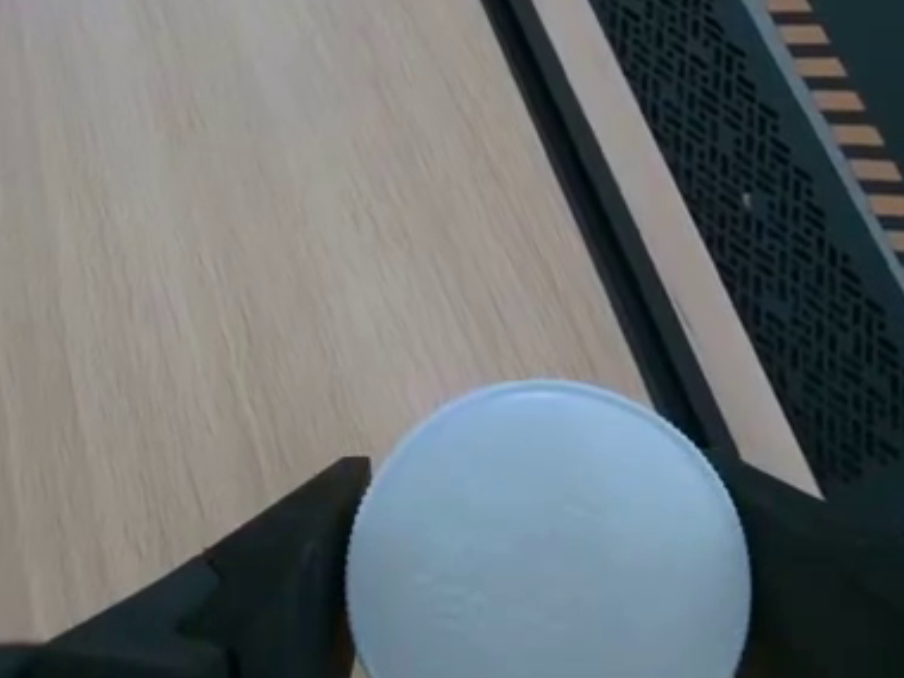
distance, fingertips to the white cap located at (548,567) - 3.1 cm
